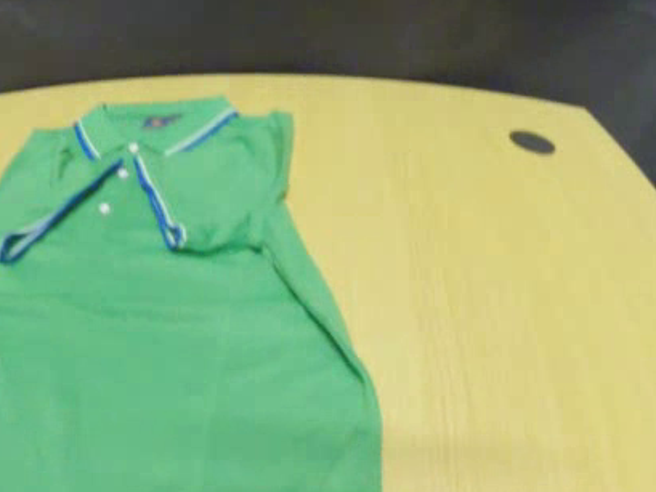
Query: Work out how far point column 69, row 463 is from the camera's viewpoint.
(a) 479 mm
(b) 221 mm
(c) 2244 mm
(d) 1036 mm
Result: b
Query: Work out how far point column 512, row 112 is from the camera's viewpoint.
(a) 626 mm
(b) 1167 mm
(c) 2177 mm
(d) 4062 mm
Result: a
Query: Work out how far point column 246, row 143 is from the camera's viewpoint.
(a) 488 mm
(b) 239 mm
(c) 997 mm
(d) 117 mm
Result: a
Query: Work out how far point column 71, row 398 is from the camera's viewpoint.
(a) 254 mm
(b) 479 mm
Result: a
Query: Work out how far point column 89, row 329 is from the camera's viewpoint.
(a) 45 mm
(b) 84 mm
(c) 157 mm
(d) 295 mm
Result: d
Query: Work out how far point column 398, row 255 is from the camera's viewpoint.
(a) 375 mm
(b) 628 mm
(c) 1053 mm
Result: a
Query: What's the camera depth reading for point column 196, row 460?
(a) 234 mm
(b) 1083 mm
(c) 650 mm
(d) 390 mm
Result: a
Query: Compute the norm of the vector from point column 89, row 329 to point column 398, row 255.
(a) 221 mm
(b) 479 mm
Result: a
